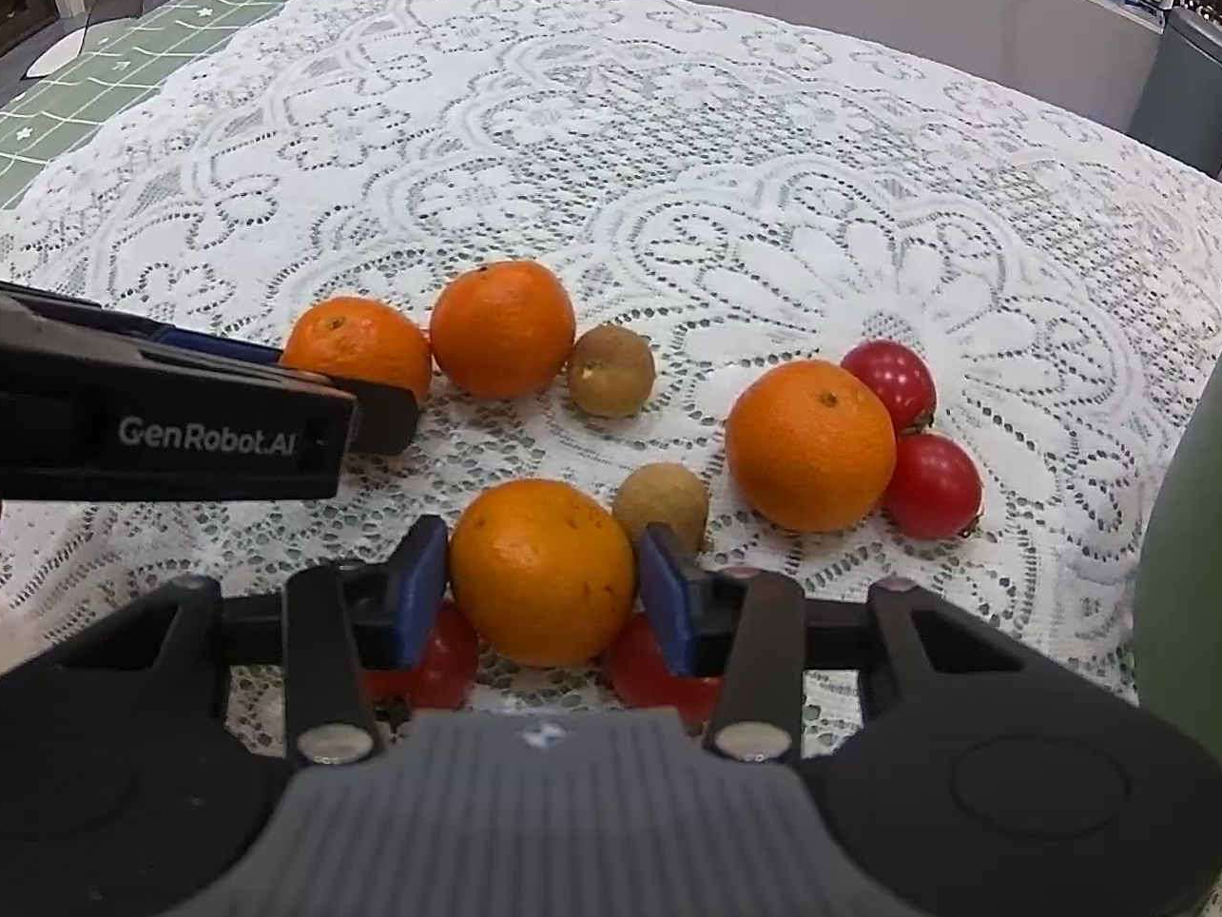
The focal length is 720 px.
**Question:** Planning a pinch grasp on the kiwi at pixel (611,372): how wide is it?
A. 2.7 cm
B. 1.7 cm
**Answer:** A

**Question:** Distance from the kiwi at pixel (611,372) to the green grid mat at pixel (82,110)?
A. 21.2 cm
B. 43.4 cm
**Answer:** B

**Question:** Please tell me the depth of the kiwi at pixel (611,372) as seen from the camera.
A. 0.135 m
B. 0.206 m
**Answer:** B

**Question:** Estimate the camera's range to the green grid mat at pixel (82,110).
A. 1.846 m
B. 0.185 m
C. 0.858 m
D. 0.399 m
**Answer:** D

